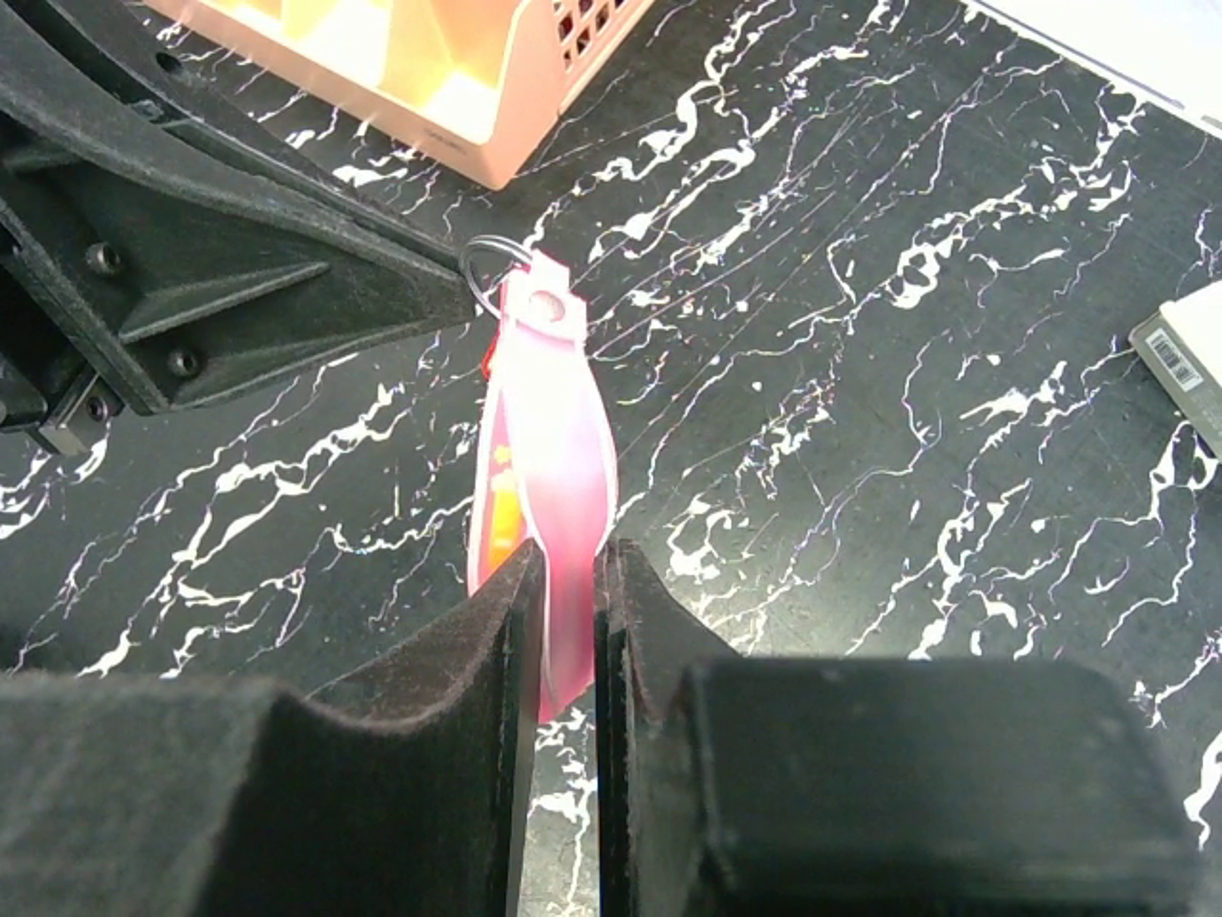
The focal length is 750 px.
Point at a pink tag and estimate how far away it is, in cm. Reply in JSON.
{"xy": [545, 472], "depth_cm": 14.9}
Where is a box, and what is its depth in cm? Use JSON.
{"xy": [1177, 342], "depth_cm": 36.2}
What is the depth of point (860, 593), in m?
0.37
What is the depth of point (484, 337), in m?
0.43
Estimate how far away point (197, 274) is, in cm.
17.1
